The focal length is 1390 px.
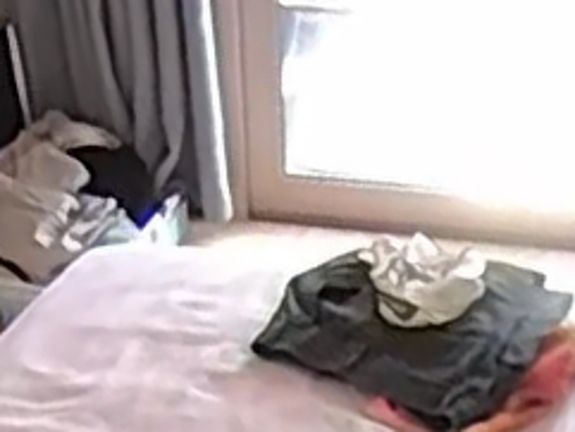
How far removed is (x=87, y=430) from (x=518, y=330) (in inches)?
20.88

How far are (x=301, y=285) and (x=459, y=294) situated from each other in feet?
0.681

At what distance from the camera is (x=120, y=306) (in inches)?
72.63

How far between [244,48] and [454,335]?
3.940ft

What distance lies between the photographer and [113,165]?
2795mm

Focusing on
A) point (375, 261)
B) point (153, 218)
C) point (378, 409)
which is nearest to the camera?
point (378, 409)

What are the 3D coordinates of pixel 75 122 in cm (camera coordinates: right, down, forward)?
(-43.5, -19.1, 282.2)

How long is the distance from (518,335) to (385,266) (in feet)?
0.662

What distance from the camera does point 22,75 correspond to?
109.24 inches

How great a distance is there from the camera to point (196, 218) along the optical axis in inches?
111.05

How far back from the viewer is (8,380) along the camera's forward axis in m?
1.679

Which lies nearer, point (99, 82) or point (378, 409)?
point (378, 409)

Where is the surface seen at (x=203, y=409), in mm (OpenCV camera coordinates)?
(-101, 234, 1673)

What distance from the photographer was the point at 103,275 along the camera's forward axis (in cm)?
194.0

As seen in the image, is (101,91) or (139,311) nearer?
(139,311)

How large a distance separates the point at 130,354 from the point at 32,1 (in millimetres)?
1195

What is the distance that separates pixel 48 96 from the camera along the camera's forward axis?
2.801 m

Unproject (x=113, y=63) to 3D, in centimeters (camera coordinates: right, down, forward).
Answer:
(-34.8, -30.5, 275.9)

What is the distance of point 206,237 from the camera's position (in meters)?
2.829

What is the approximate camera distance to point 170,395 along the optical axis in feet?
5.574

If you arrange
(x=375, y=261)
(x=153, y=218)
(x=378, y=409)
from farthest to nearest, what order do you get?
(x=153, y=218) → (x=375, y=261) → (x=378, y=409)

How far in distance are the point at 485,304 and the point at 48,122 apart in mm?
1356

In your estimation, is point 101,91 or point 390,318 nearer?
point 390,318
